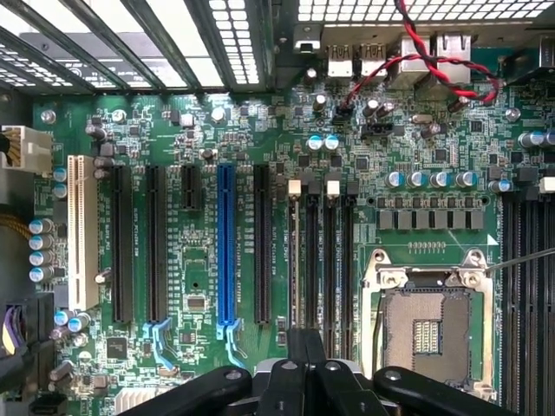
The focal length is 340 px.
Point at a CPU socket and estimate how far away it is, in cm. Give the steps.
Pixel: (428, 325)
Edge pixels: (361, 324), (492, 324)
Size in pixels = 492 - 361 = 131 px
Real size: about 7.7 cm
Depth = focal length * real size / size in pixels = 340 * 7.7 / 131 = 20.0 cm
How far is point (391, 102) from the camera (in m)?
0.198
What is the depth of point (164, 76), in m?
0.179
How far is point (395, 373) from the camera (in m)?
0.100
